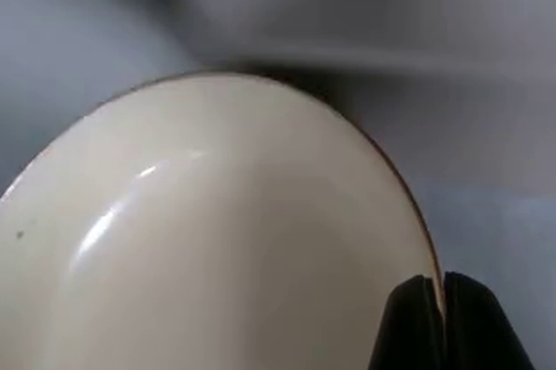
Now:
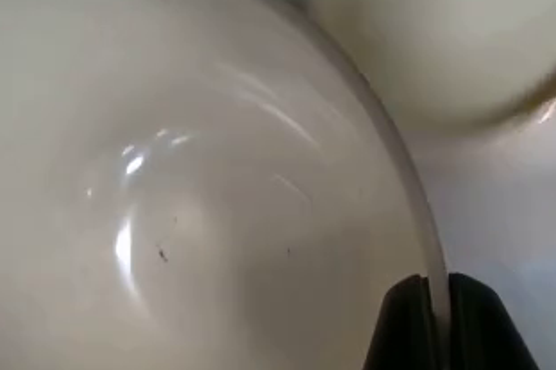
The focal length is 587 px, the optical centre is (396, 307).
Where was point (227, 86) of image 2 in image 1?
out of view
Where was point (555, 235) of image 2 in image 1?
[549, 182]
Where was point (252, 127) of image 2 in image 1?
out of view
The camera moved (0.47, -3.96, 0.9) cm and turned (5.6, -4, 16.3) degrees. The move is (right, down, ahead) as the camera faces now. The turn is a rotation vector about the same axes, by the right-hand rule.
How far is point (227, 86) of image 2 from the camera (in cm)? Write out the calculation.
Same point in image 1: out of view, so can't triangulate
Depth by eye ~ 15.6 cm
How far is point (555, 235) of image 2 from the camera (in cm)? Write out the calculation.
Same point in image 1: (549, 182)
Lens distortion: small
Corrected for the turn = (549, 182) rotated by (-5.6, 4, -16.3) degrees = (556, 195)
Parallax in y = 195 - 235 = -40 px
Pixels from centre = 195 - 307 = -112 px
Depth = (focal length * move down - pixels from centre * move ahead) / parallax = (587 * (-3.96) - (-112) * 0.9) / (-40) = (-2324.52 - (-100.8)) / (-40) = -2223.72 / (-40) = 55.6 cm
